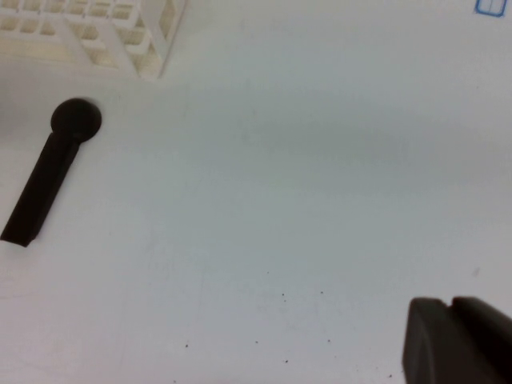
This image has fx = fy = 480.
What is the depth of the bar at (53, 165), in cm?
42.6
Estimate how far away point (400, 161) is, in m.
0.422
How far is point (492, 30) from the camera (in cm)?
45.4
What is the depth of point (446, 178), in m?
0.412
